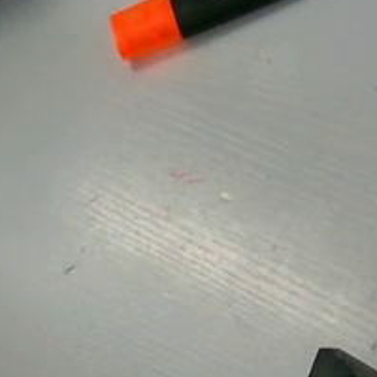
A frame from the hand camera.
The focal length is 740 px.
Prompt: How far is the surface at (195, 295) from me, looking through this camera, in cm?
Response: 33.2

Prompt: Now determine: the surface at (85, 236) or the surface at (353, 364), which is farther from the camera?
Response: surface at (85, 236)

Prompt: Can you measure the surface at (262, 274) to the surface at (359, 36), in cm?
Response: 11.5

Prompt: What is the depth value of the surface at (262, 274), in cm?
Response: 32.5

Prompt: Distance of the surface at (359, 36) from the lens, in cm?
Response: 34.6

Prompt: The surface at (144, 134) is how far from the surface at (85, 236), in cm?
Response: 5.7

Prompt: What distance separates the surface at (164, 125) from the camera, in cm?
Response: 36.3

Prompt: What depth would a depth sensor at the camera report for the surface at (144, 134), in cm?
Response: 36.5

